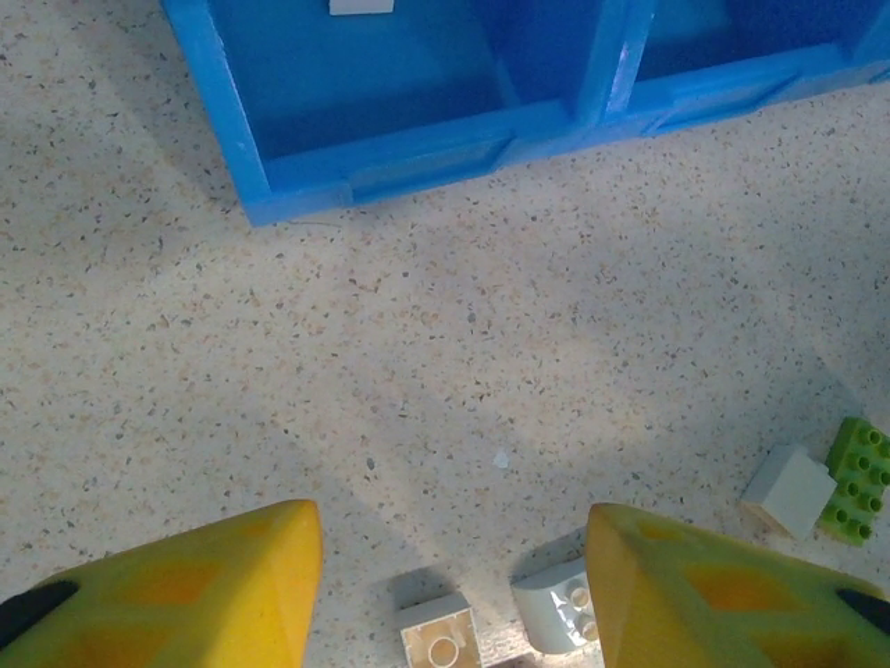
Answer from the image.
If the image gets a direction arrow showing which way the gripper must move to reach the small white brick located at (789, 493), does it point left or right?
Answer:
right
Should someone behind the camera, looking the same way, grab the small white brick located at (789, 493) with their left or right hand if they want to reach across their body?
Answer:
left
